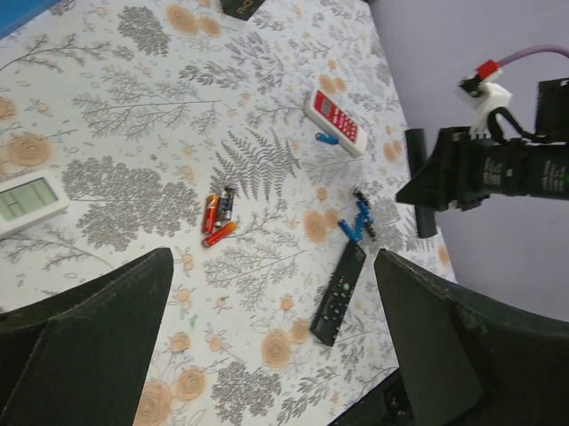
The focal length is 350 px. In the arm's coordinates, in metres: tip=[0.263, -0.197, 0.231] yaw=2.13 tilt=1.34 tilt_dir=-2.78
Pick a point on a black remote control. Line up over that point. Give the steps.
Black remote control: at (324, 327)
Where the gripper would land: (118, 307)
Gap right in the image: about 0.244 m
Gap up in the image: about -0.003 m
Image right, in the arm's axes = (cos(yaw), sin(yaw)) = (cos(2.13), sin(2.13)) = (-0.531, 0.848)
Image up, in the arm's axes = (-sin(yaw), cos(yaw)) = (-0.848, -0.531)
Move = gap right * image right + gap up * image up = 0.244 * (-0.531, 0.848) + (-0.003) * (-0.848, -0.531) = (-0.127, 0.209) m
Target = tip + move = (0.263, -0.197) + (-0.127, 0.209) = (0.136, 0.012) m
Distance to move = sqrt((-0.127)^2 + 0.209^2) = 0.245 m
Already lined up (within 0.02 m)? 0.245 >= 0.02, so no
